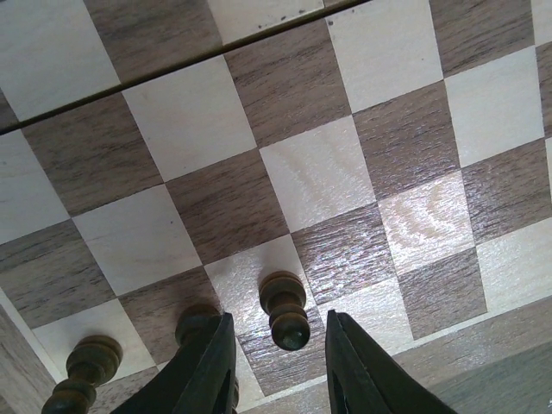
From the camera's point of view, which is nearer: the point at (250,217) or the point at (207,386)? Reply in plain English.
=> For the point at (250,217) versus the point at (207,386), closer to the camera is the point at (207,386).
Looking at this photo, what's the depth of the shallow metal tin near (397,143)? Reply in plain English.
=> I don't see the shallow metal tin anywhere in the frame.
